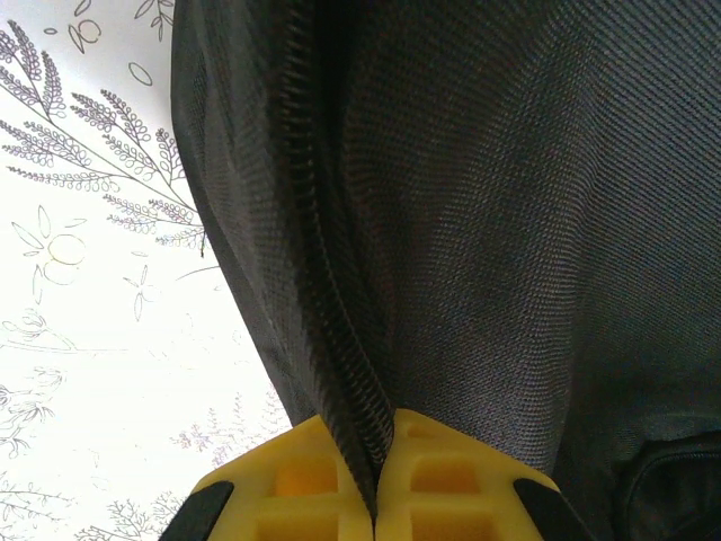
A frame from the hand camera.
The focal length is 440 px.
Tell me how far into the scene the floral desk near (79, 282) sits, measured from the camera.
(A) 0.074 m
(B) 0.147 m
B
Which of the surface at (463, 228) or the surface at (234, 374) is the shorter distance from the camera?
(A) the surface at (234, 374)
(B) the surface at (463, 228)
B
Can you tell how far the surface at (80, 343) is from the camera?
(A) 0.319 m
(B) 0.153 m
B
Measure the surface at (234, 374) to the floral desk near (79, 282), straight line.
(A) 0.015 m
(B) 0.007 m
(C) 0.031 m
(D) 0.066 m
D
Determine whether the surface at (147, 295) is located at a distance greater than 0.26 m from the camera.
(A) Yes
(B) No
B
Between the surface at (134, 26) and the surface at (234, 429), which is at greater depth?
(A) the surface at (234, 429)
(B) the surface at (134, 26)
A
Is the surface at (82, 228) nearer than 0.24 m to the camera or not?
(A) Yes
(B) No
A
